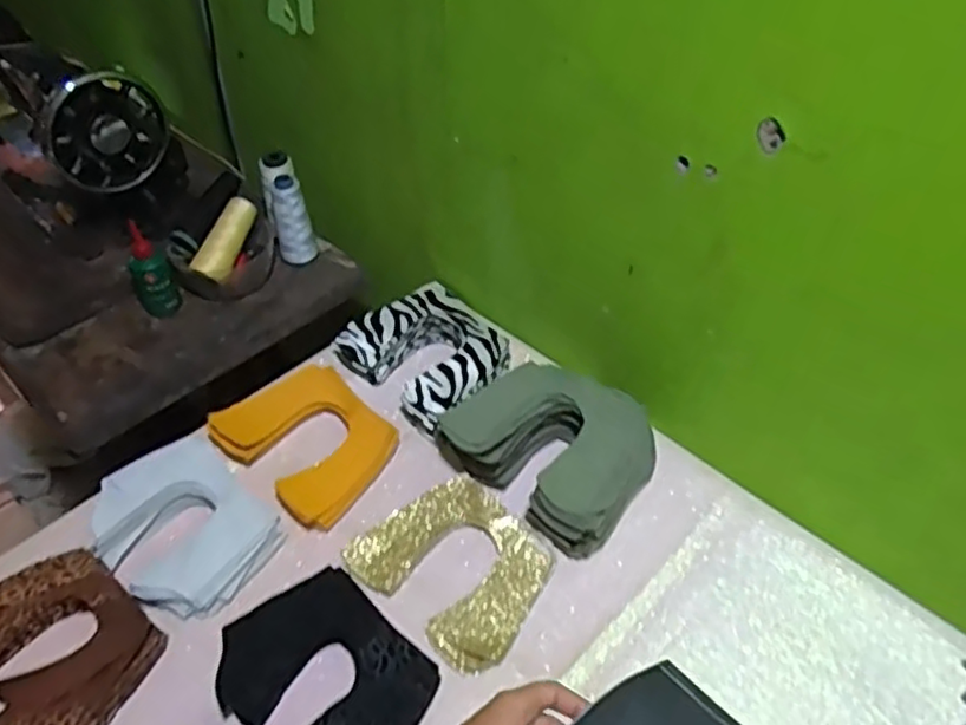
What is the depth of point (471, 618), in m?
0.642
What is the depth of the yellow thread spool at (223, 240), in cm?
89.5
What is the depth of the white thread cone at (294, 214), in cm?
92.6
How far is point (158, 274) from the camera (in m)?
0.837
